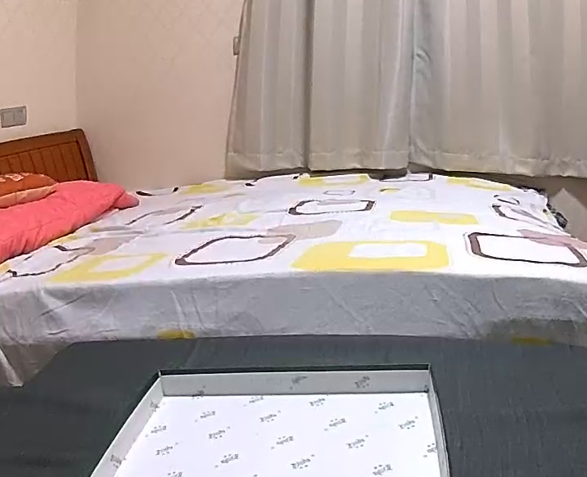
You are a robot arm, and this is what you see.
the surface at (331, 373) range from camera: 0.55 meters
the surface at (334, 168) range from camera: 2.13 meters
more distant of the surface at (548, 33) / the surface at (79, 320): The surface at (548, 33)
